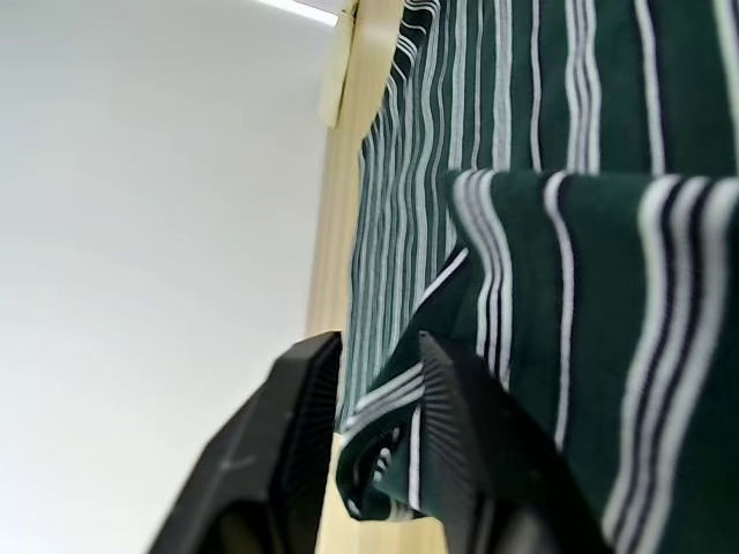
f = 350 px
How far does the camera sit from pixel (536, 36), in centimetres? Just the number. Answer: 12.7
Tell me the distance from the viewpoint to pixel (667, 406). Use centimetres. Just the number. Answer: 7.3
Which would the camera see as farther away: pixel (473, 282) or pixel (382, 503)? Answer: pixel (382, 503)
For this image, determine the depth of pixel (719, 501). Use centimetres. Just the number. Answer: 6.1
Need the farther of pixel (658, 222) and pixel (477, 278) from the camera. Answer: pixel (477, 278)
